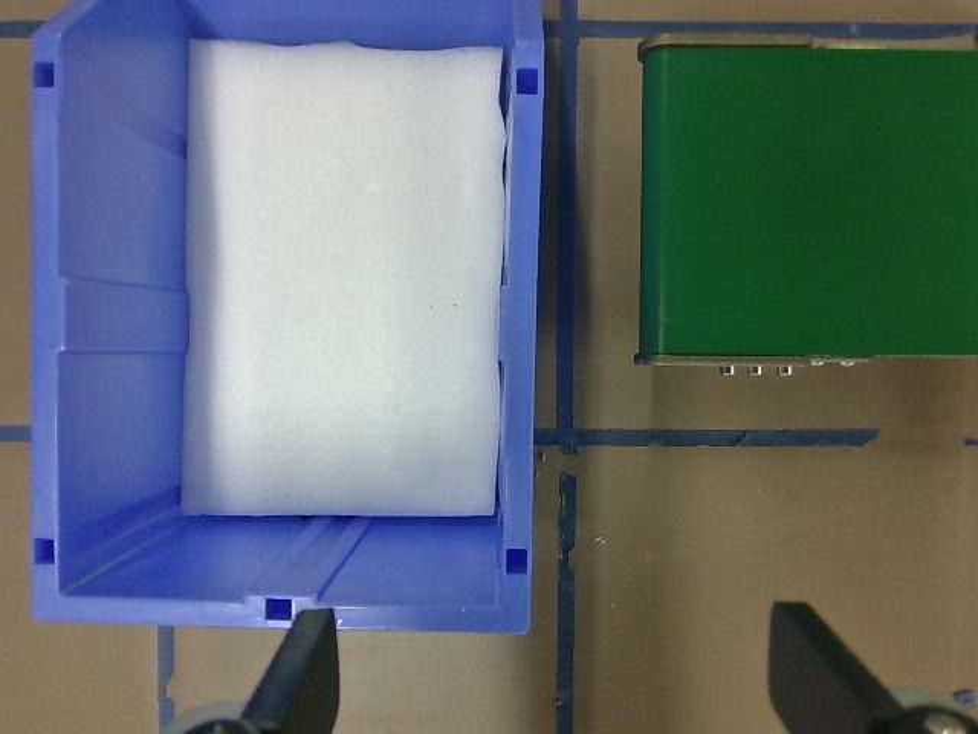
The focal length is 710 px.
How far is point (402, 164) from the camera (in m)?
0.377
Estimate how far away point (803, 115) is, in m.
0.336
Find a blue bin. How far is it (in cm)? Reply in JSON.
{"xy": [119, 557], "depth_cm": 32.0}
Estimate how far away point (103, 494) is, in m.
0.311
